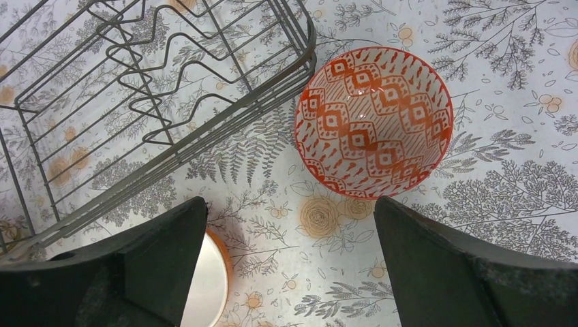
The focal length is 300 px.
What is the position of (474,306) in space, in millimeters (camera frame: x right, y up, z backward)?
(43, -33, -69)

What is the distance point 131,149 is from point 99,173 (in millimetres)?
60

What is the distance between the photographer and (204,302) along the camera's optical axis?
1.051ft

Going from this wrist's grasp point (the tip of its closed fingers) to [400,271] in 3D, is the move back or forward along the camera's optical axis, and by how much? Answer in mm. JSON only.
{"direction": "back", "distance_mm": 34}

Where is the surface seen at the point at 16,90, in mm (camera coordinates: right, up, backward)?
(-409, 113, -434)

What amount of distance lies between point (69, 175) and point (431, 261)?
0.466m

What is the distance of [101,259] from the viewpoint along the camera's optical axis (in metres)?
0.072

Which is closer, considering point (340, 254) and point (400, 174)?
point (400, 174)

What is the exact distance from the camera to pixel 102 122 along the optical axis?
0.388 metres

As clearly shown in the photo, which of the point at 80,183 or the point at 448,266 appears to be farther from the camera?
the point at 80,183

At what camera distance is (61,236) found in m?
0.396

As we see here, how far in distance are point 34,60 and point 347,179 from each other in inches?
19.21

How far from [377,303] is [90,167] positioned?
1.279 feet

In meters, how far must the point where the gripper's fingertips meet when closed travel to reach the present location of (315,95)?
0.130

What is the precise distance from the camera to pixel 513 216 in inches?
10.19

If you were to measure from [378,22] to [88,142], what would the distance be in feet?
1.284

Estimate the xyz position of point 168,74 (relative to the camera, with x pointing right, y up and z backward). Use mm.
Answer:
(-152, 114, -363)

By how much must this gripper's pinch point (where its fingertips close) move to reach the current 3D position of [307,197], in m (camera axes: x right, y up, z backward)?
(0.017, -0.013, -0.160)

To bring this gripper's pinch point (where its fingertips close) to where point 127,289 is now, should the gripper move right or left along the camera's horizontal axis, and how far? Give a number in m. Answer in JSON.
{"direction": "left", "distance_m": 0.044}

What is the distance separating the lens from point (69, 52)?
1.345 ft

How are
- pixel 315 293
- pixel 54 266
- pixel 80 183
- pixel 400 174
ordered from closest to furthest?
pixel 54 266 → pixel 400 174 → pixel 315 293 → pixel 80 183

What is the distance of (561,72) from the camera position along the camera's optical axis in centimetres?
25.4

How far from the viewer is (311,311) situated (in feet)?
0.992

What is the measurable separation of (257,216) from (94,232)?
0.758 ft

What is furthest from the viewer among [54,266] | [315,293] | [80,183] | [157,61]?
[80,183]

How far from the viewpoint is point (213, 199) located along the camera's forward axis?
33.9 cm

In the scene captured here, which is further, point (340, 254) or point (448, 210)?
point (340, 254)
